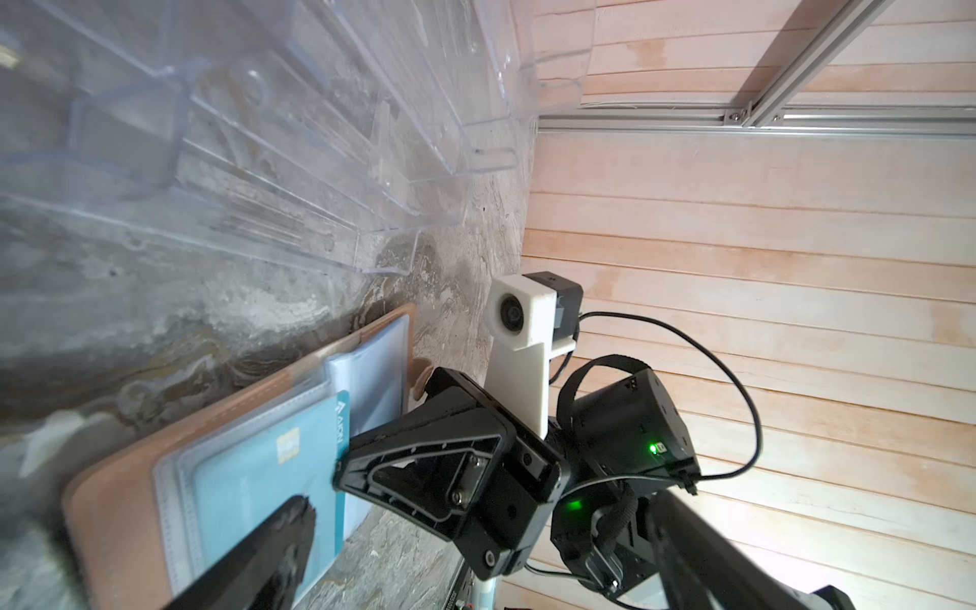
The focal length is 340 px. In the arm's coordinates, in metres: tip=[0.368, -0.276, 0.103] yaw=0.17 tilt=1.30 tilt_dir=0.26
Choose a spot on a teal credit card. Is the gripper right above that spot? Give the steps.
Teal credit card: at (279, 464)
Spot straight below the gripper: (258, 450)
Offset right in the image ≈ 0.005 m
Offset up in the image ≈ -0.011 m
Image right, in the arm's axes = (cos(yaw), sin(yaw)) = (cos(0.17), sin(0.17)) = (0.986, 0.169)
Image up, in the arm's axes = (-sin(yaw), cos(yaw)) = (-0.169, 0.986)
Move = offset right · image right + offset up · image up = 0.005 · (0.986, 0.169) + (-0.011) · (-0.169, 0.986) = (0.007, -0.010) m
Goal = tip + move = (0.368, -0.276) + (0.007, -0.010) = (0.375, -0.286) m
Distance to move = √(0.007² + (-0.010)²) = 0.012 m
Lined up (within 0.02 m)? 0.012 < 0.02, so yes
